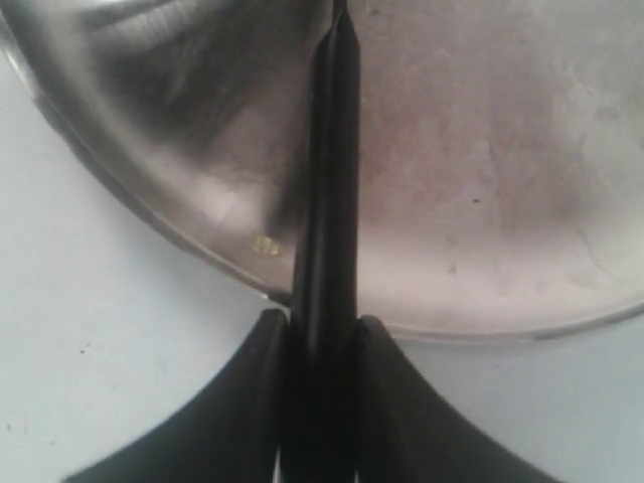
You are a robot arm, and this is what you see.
**Question:** Tell me the distance between the camera and pixel (255,368). Tell me briefly.
**Answer:** Depth: 8.4 centimeters.

**Question:** Which is nearest the camera out of pixel (531,167) and pixel (202,432)? Tell me briefly.
**Answer:** It looks like pixel (202,432) is nearer.

**Question:** Next, the distance between pixel (633,94) and pixel (77,453). Tell me briefly.
**Answer:** It's about 17.9 centimeters.

**Question:** how far away is pixel (633,94) from the camera in this shot
Tell me briefly.
**Answer:** Maybe 13.8 centimeters.

**Question:** If I drew a straight line from pixel (255,368) to pixel (520,107), how long would it be? Tell me briefly.
**Answer:** I get 10.0 centimeters.

**Question:** From where this photo was taken, how far away is pixel (137,42)? Tell me briefly.
**Answer:** Around 12.7 centimeters.

**Question:** From where this photo was taken, how far away is pixel (77,453)? Tell me briefly.
**Answer:** I'd estimate 13.3 centimeters.

